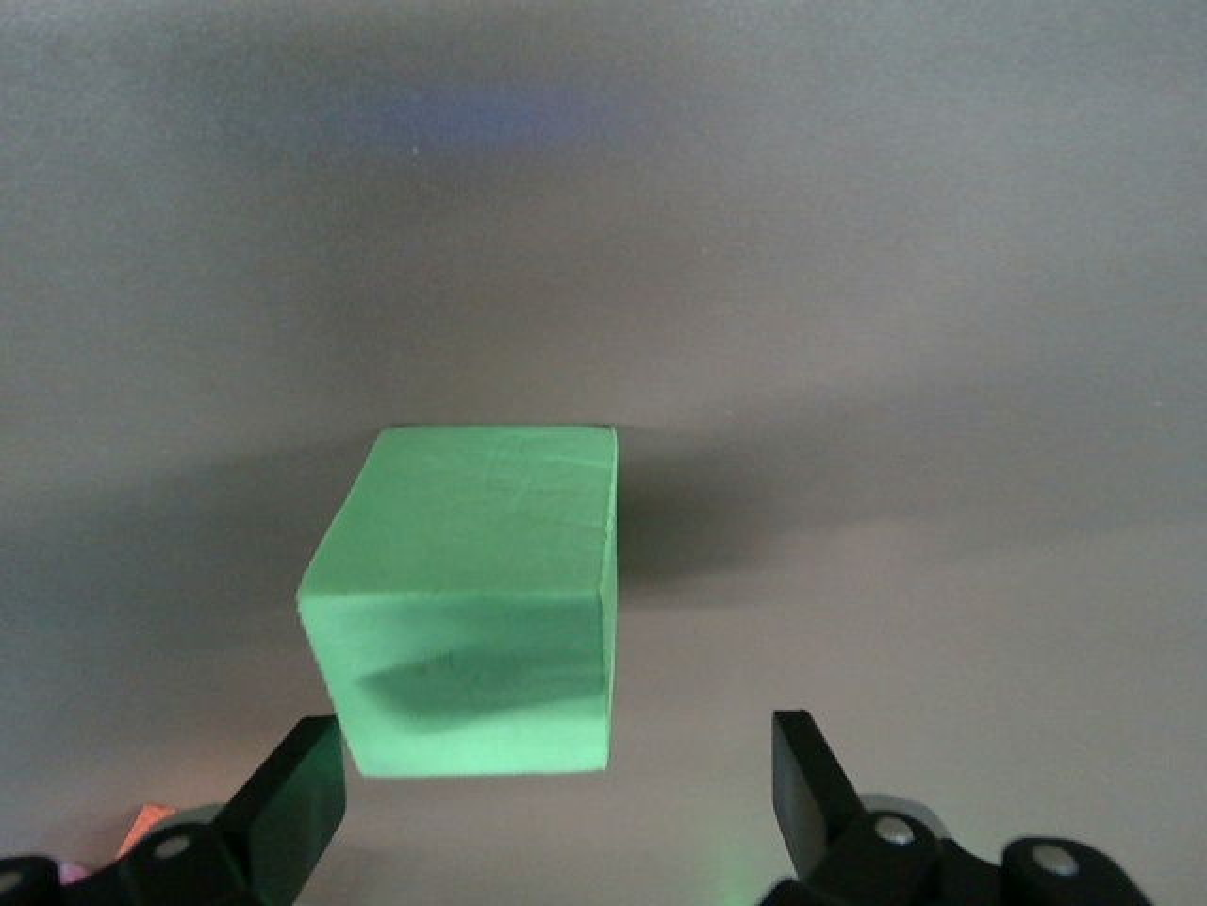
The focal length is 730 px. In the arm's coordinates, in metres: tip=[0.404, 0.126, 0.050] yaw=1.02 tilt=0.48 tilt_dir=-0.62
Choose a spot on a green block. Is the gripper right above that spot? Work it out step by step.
Green block: at (459, 589)
Going straight down, the gripper lands at: (560, 721)
Gap right in the image ≈ -0.016 m
Gap up in the image ≈ 0.045 m
Image right, in the arm's axes = (cos(yaw), sin(yaw)) = (cos(1.02), sin(1.02)) = (0.523, 0.852)
Image up, in the arm's axes = (-sin(yaw), cos(yaw)) = (-0.852, 0.523)
Move = gap right × image right + gap up × image up = -0.016 × (0.523, 0.852) + 0.045 × (-0.852, 0.523) = (-0.047, 0.010) m
Target = tip + move = (0.404, 0.126) + (-0.047, 0.010) = (0.357, 0.136) m
Distance to move = √((-0.047)² + 0.010²) = 0.048 m
Lined up (within 0.02 m)? 0.048 ≥ 0.02, so no
